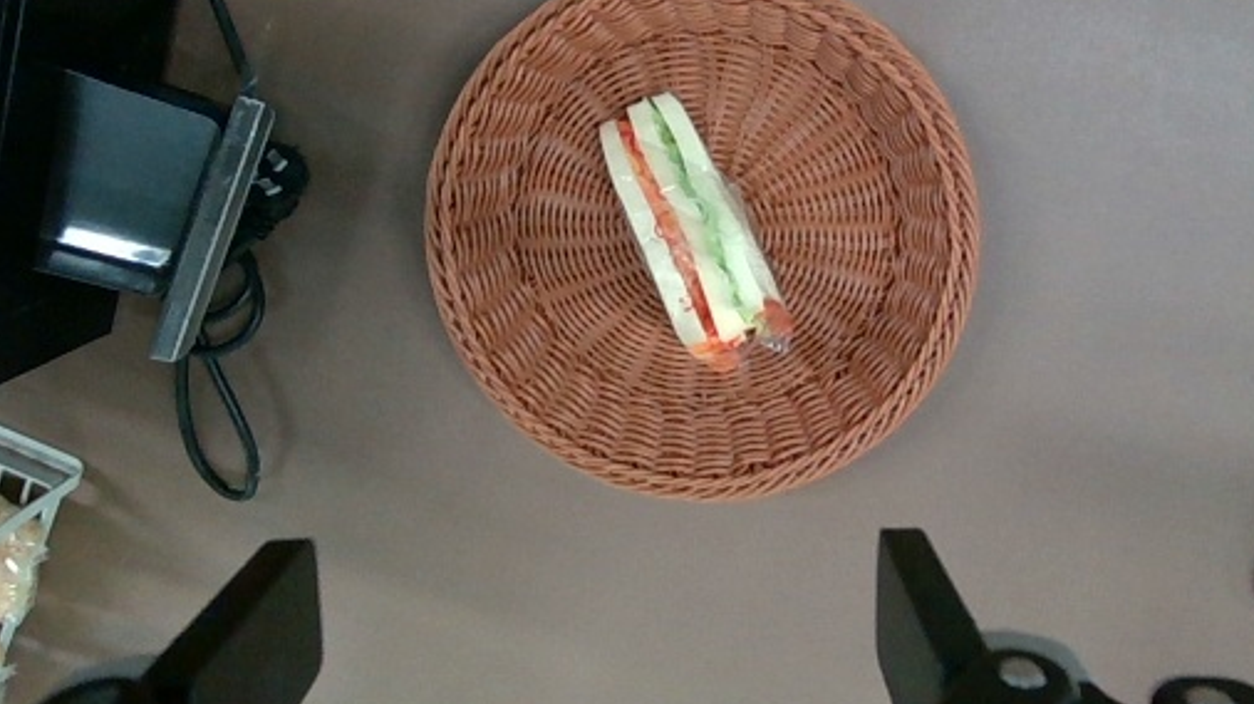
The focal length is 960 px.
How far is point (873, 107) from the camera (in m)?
0.52
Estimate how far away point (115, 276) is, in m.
0.51
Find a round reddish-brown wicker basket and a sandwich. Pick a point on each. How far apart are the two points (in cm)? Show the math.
Round reddish-brown wicker basket: at (516, 335), depth ≈ 55.0 cm
Sandwich: at (690, 229), depth ≈ 47.0 cm
Gap across the image ≈ 12.1 cm
Depth gap = 55.0 - 47.0 = 8.0 cm
Total distance = √(gap across the image² + depth gap²) = √(12.1² + 8.0²) = 14.5 cm
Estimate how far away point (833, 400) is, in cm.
54.8
